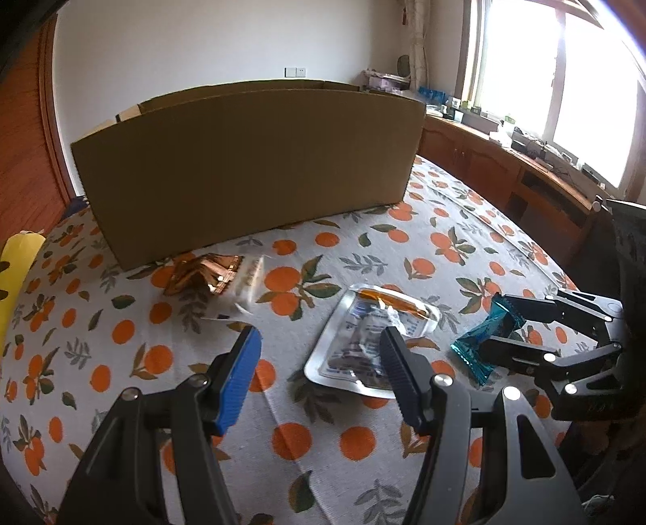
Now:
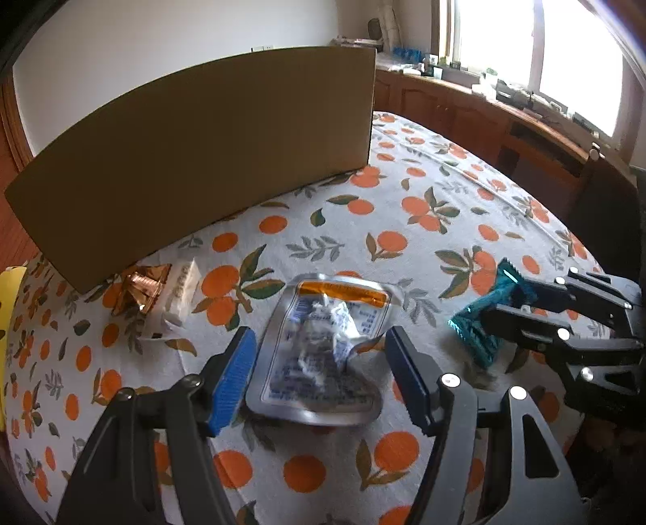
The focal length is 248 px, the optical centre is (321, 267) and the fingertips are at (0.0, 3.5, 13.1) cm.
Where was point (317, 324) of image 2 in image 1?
[377, 320]
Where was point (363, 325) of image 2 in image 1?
[408, 329]
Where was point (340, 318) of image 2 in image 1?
[394, 319]
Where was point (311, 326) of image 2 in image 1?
[372, 321]
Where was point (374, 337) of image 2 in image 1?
[416, 337]
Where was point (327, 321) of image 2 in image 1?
[385, 319]
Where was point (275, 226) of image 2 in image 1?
[329, 241]
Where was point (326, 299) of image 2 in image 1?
[382, 304]
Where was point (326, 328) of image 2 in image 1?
[384, 324]
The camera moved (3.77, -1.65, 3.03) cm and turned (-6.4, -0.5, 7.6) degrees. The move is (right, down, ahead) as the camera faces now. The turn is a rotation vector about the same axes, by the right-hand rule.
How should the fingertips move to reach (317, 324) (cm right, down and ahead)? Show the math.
Same point in image 1: (377, 320)
Lens distortion: small
With the camera's turn undone = (377, 320) rotated by (6.4, 0.5, -7.6) degrees = (383, 284)
Shift in x = 383 − 317 = 66 px
Pixels from centre = 383 − 321 = 62 px
Depth = (focal length × move right − pixels from centre × move ahead) / shift = (248 × 3.77 − 62 × 3.03) / 66 = (934.96 − 187.86) / 66 = 747.1 / 66 = 11.3 cm
Right of the camera = (x − centre x) × depth / focal length = (317 − 321) × 11.3 / 248 = -0.2 cm
Down from the camera = (y − centre y) × depth / focal length = (324 − 267) × 11.3 / 248 = 2.6 cm
Offset = (right, down, depth) − fingertips = (-0.2, 2.6, 11.3) − (0.0, 3.5, 13.1) = (-0.2, -0.9, -1.8) cm
Is that point where the fingertips would close? maybe
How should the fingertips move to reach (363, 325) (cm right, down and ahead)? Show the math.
Same point in image 1: (408, 329)
Lens distortion: too large to triangulate
Depth ≈ 11.7 cm
Right of the camera = (x − centre x) × depth / focal length = (363 − 321) × 11.7 / 248 = 2.0 cm
Down from the camera = (y − centre y) × depth / focal length = (325 − 267) × 11.7 / 248 = 2.7 cm
Offset = (right, down, depth) − fingertips = (2.0, 2.7, 11.7) − (0.0, 3.5, 13.1) = (2.0, -0.8, -1.4) cm
Is that point where the fingertips would close? maybe
